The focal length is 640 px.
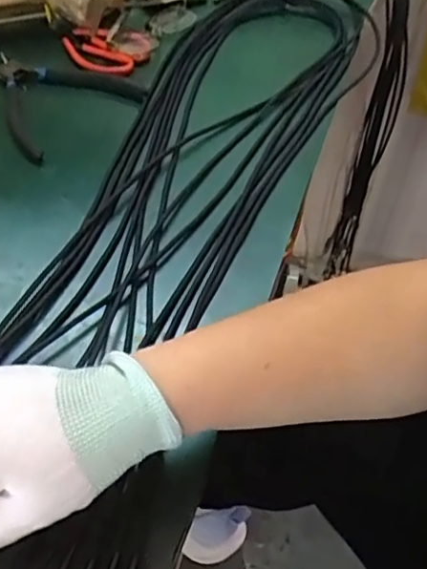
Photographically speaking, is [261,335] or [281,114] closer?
[261,335]

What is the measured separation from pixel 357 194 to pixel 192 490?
2.507 feet

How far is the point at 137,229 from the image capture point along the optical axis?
48.7 cm

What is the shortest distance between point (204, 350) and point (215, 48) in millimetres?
442

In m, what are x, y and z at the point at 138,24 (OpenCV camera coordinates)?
(-0.078, -0.271, 0.691)

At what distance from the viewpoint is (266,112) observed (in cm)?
58.1

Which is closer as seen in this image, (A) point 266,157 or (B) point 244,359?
(B) point 244,359

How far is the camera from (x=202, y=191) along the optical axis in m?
0.526

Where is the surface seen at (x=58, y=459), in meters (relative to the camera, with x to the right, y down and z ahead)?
(-0.068, 0.078, 0.279)

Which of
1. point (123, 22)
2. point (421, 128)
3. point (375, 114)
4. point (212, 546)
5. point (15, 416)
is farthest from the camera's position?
point (421, 128)

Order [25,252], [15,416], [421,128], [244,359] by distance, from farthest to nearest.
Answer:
[421,128] → [25,252] → [244,359] → [15,416]

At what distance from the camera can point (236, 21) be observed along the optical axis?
2.256ft

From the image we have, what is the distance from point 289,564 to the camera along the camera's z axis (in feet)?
3.672

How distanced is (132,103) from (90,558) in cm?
41.5

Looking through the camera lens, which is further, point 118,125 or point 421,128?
point 421,128

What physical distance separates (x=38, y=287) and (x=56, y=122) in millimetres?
185

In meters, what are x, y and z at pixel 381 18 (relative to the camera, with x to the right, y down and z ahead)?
(0.198, -0.312, 0.778)

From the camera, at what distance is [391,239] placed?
58.30 inches

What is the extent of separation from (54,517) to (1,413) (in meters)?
0.054

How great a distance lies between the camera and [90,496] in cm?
29.0

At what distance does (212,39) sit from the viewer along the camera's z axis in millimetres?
668

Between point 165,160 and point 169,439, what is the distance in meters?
0.289

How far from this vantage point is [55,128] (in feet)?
1.850
